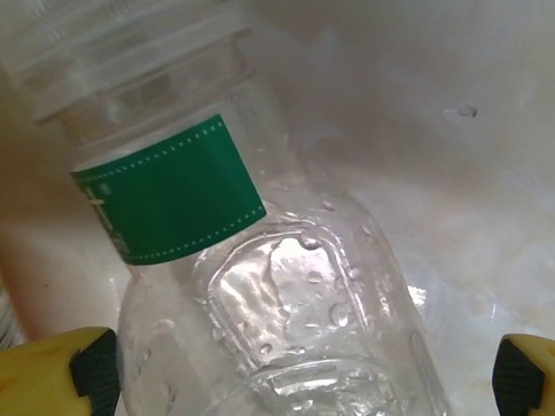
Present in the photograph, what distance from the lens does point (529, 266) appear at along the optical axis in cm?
14.1

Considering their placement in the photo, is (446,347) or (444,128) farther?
(446,347)

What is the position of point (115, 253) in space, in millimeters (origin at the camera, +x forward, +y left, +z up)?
(125, 44, -12)

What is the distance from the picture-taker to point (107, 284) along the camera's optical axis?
0.128m

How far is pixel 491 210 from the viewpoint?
0.433 ft

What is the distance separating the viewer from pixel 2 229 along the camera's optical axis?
0.392 ft

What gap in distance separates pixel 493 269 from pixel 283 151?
0.079m

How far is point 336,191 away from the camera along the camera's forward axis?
0.124 meters

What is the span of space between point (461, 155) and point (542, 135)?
0.025 metres

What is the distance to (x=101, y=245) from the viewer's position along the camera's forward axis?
0.124 metres

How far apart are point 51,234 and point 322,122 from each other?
0.252 feet

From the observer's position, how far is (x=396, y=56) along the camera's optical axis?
0.113m

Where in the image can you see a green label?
(169, 190)

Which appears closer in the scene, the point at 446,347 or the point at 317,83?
the point at 317,83

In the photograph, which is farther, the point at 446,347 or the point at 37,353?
the point at 446,347

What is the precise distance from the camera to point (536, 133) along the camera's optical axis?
4.89 inches

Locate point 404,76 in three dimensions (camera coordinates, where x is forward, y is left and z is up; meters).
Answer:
(0.115, -0.033, 0.034)
